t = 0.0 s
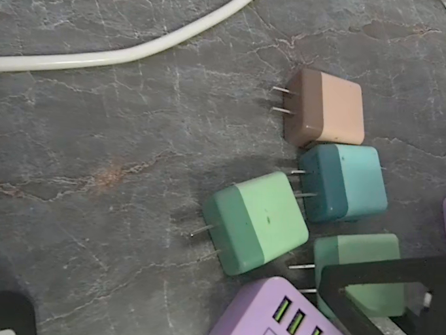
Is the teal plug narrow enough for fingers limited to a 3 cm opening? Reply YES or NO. NO.
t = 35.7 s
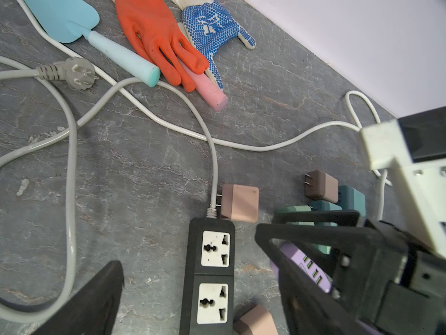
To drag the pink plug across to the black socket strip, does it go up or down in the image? Down.
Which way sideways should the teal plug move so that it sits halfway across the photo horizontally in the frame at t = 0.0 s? Left.
